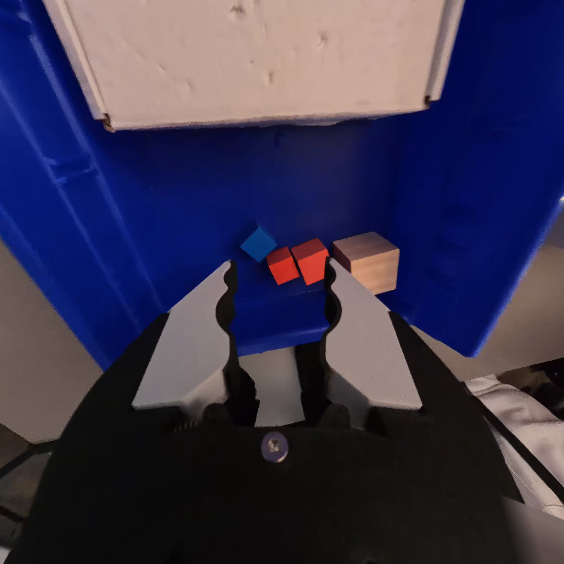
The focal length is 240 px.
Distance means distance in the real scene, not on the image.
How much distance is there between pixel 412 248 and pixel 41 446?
46.4cm

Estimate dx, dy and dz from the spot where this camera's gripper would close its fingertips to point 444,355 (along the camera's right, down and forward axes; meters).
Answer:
(0.234, 0.120, 0.187)

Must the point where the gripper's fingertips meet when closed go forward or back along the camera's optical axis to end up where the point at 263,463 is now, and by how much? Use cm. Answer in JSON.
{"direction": "back", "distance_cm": 10.4}

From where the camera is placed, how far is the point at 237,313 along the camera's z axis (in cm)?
21.8

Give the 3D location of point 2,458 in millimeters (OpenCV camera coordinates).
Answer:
(-1467, 930, 1243)

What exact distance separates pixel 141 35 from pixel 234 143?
72 millimetres

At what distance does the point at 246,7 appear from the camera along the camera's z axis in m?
0.089

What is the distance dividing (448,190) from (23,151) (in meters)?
0.204

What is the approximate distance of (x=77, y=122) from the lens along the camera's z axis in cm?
10.1

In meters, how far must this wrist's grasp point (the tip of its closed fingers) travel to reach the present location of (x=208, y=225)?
0.069

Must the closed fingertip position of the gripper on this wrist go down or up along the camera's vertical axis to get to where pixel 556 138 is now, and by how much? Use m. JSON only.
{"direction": "up", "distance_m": 0.046}

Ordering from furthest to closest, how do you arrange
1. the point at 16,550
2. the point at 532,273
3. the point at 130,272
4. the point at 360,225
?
the point at 532,273 → the point at 360,225 → the point at 130,272 → the point at 16,550

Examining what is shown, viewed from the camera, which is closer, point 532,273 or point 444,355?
point 532,273

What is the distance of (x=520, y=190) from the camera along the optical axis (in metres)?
0.115

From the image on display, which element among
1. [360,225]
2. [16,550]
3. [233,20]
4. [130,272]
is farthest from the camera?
[360,225]

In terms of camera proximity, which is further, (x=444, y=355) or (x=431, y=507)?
(x=444, y=355)

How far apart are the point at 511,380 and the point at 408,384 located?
2.272m

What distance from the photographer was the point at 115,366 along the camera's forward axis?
72mm

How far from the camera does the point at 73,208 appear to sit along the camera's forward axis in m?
0.095

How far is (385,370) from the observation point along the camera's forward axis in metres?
0.070

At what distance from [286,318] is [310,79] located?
15.9cm

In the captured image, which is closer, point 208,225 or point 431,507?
point 431,507

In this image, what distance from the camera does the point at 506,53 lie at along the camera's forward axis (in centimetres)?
10.8

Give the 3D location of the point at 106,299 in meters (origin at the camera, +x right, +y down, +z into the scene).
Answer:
(-0.081, 0.008, 0.109)

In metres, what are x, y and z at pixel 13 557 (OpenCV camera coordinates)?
(-0.046, 0.047, 0.040)

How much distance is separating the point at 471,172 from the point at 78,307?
20.4 centimetres

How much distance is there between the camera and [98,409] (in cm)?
6.1
